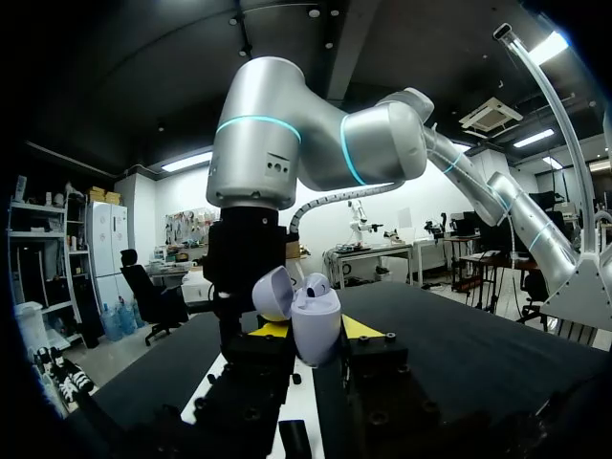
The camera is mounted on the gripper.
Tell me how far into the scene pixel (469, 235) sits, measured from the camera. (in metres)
Approximately 2.198 m.
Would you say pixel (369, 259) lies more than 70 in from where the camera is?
Yes.
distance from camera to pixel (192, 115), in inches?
Looks like 91.0 in.
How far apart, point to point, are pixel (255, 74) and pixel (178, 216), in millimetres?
Best guess: 3711 mm.
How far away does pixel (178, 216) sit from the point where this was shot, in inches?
About 115.5 in from the camera.
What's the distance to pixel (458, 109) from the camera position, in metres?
About 2.673 m.
